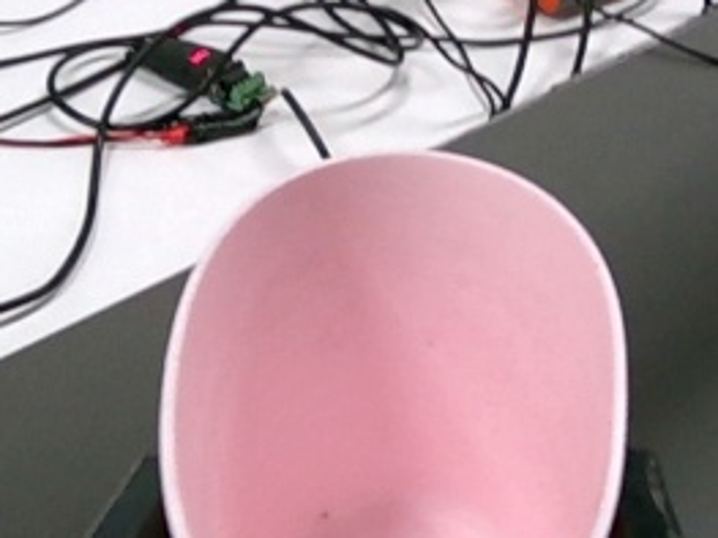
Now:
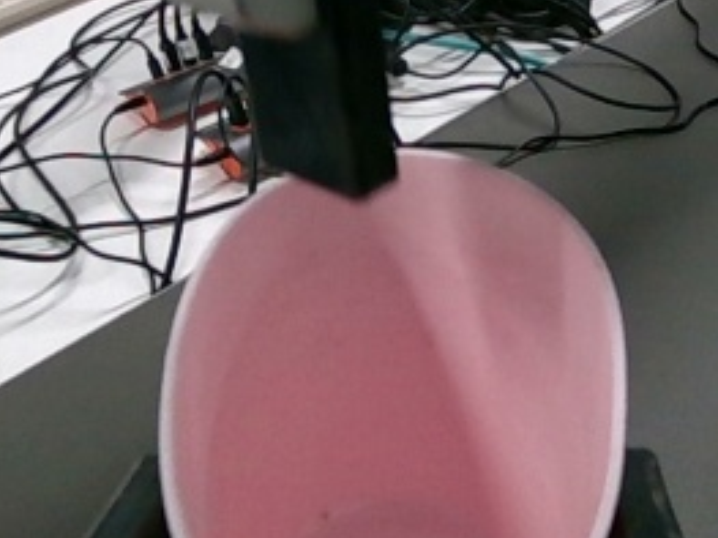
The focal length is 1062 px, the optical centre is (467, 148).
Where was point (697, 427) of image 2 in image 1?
out of view
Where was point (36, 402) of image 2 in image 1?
hidden
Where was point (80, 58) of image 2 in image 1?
out of view
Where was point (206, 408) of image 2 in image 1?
moved
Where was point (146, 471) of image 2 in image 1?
on the gripper
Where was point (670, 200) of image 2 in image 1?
out of view
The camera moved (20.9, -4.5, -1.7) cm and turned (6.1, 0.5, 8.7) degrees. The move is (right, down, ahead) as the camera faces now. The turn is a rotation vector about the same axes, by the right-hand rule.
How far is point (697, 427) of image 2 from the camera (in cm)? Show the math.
Same point in image 1: out of view, so can't triangulate
Estimated depth ≈ 55.0 cm
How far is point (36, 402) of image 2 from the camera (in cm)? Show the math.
Same point in image 1: hidden, so can't triangulate
Estimated depth ≈ 57.7 cm
